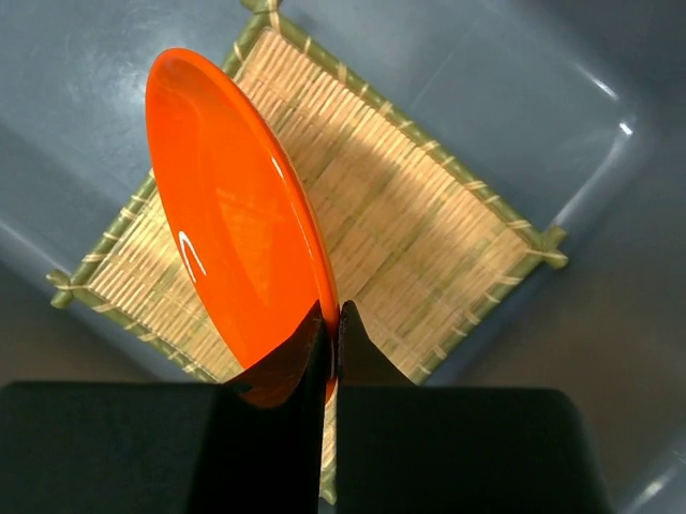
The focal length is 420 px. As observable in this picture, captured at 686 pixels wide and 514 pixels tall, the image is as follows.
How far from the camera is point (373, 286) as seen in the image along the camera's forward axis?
0.257 m

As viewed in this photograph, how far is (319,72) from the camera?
23.1 cm

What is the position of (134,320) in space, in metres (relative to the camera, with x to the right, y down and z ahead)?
(-0.138, 0.042, 0.264)

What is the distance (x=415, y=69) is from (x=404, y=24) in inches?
1.01

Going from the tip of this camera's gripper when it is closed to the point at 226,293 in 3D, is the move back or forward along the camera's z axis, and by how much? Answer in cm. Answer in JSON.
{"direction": "forward", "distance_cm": 5.5}

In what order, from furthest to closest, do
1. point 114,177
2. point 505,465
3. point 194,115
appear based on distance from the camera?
point 114,177
point 194,115
point 505,465

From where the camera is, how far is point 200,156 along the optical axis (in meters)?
0.182

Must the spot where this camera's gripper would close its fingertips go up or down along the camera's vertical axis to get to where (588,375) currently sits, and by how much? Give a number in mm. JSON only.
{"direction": "down", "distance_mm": 35}

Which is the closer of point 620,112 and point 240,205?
point 240,205

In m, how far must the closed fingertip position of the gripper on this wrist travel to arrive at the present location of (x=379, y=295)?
0.111

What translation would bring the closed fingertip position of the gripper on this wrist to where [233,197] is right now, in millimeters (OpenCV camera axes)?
(-46, -43, 32)

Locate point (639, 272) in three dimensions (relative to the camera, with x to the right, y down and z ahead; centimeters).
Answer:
(13.8, 0.9, 20.0)

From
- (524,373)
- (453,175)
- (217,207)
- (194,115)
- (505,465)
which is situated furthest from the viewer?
(453,175)

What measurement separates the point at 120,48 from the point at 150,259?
0.129 m

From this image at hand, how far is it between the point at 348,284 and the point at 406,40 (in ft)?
0.478

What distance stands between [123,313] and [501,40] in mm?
278

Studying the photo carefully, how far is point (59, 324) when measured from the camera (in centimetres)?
25.9

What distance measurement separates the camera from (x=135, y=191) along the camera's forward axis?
0.256m

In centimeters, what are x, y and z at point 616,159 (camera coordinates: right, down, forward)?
(15.1, -5.4, 23.8)

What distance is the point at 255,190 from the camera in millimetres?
168

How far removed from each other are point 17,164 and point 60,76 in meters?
0.063

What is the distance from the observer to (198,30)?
246 mm

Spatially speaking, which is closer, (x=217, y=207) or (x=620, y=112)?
(x=217, y=207)

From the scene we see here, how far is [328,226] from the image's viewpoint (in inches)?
9.93

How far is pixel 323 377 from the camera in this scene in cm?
8.0

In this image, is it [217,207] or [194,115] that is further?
[217,207]

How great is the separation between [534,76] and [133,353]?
29.9 cm
